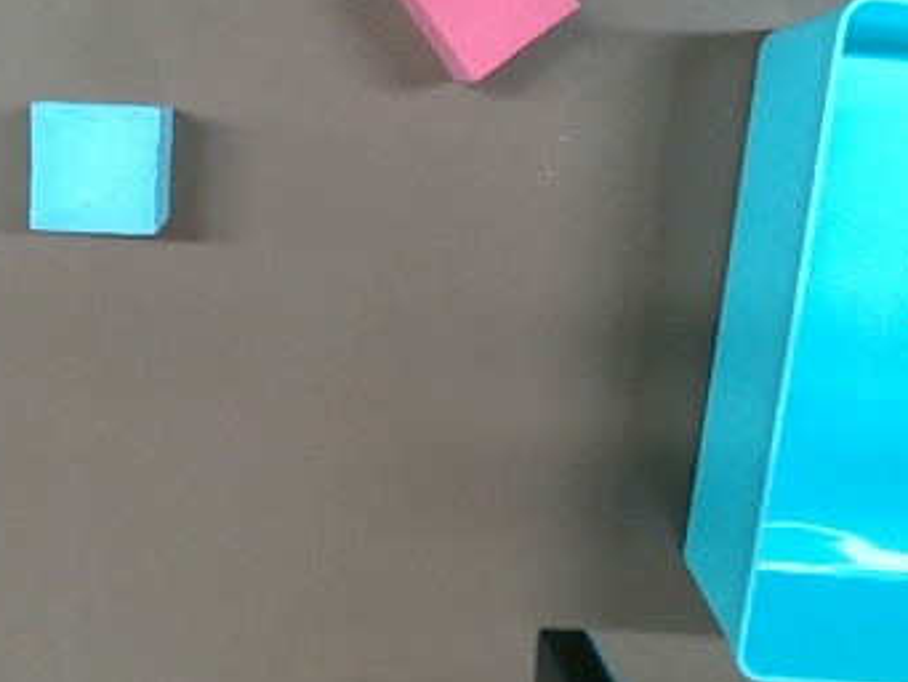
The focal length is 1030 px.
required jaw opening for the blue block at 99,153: 2.5 in
